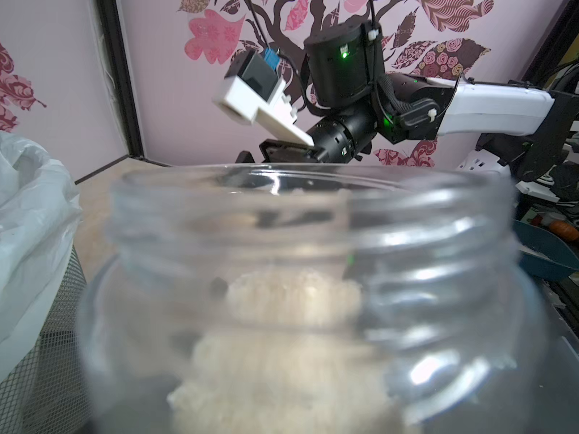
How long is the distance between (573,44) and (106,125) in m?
1.20

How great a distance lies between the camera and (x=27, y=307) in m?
0.14

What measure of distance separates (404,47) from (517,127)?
1.259 ft

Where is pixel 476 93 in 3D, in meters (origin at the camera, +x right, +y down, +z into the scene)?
(0.219, -0.135, 0.265)

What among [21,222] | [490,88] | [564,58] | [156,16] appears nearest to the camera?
[21,222]

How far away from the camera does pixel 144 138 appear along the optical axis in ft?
2.74

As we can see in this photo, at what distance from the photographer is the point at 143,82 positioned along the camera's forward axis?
0.73 m

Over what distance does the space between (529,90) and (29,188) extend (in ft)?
1.67

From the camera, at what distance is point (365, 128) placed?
0.26m

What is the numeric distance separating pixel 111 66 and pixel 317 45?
2.492ft

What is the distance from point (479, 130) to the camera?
0.29 m

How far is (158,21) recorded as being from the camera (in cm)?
63.3

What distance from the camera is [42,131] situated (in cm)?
60.3

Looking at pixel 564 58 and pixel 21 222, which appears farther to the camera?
pixel 564 58

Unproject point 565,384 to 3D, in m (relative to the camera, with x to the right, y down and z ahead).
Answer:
(0.520, 0.296, 0.432)

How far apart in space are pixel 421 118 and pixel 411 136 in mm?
19

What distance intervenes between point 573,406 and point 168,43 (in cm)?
114.4

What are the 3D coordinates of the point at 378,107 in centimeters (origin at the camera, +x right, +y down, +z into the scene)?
(9.8, -11.2, 25.6)

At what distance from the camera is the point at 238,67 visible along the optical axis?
7.33 inches

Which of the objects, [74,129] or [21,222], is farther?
[74,129]

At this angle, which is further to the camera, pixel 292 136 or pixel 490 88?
pixel 490 88

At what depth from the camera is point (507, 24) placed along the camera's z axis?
0.50 m

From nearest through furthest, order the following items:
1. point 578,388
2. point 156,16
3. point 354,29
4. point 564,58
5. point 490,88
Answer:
point 354,29
point 490,88
point 578,388
point 564,58
point 156,16
